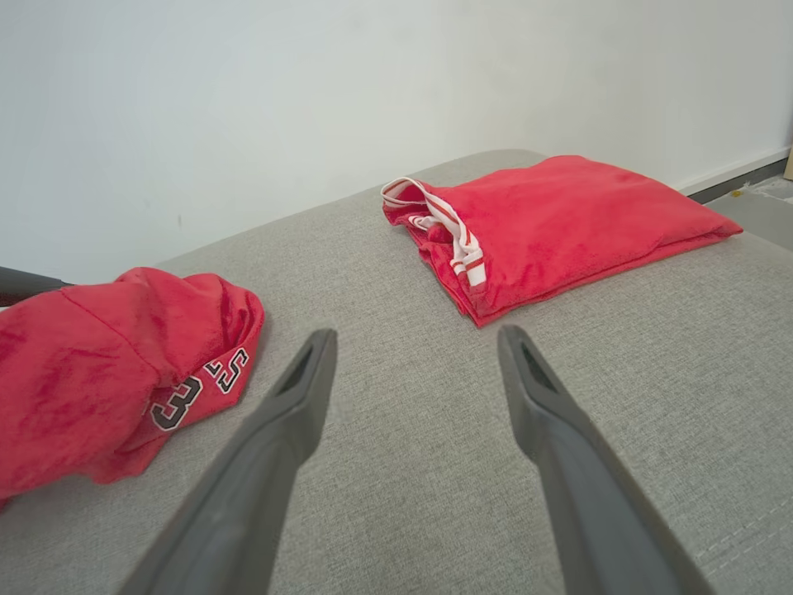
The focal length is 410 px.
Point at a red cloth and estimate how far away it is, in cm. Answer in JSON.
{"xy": [54, 391], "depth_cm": 18.3}
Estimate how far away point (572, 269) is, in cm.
24.6
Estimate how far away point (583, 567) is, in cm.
6.1
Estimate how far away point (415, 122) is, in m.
0.620
